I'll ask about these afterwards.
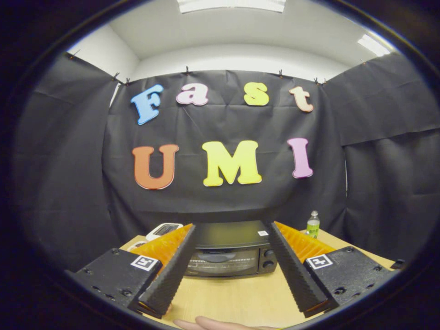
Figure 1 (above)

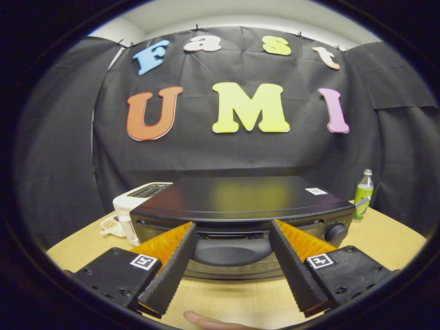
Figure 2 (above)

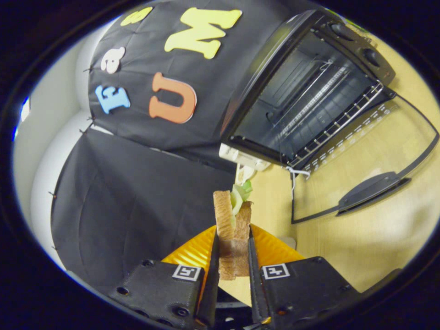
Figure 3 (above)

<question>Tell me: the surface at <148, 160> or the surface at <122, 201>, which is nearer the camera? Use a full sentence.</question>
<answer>In the comparison between the surface at <148, 160> and the surface at <122, 201>, the closer to the camera is the surface at <122, 201>.</answer>
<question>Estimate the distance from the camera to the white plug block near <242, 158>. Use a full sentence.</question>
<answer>The estimated depth of the white plug block near <242, 158> from the camera is 41.8 cm.</answer>
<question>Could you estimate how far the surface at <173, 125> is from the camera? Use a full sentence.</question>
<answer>The surface at <173, 125> sits 84.0 cm from the camera.</answer>
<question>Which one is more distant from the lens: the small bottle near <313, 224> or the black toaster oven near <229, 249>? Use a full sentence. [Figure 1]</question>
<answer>Comparing the small bottle near <313, 224> with the black toaster oven near <229, 249>, the object at greater depth is the small bottle.</answer>
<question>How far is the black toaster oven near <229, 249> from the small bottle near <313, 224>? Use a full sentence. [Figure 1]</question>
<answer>The segment joining the black toaster oven near <229, 249> and the small bottle near <313, 224> has a length of 41.3 cm.</answer>
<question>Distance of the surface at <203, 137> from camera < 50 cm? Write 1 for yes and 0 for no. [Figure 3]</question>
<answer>0</answer>
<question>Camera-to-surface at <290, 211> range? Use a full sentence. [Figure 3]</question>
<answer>The depth of the surface at <290, 211> is 27.8 cm.</answer>
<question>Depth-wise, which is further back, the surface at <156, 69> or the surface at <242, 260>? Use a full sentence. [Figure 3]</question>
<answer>Between the surface at <156, 69> and the surface at <242, 260>, the greater distance from the camera belongs to the surface at <156, 69>.</answer>
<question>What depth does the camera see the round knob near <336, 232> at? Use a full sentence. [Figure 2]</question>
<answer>Measured from the camera, the round knob near <336, 232> is 13.4 cm away.</answer>
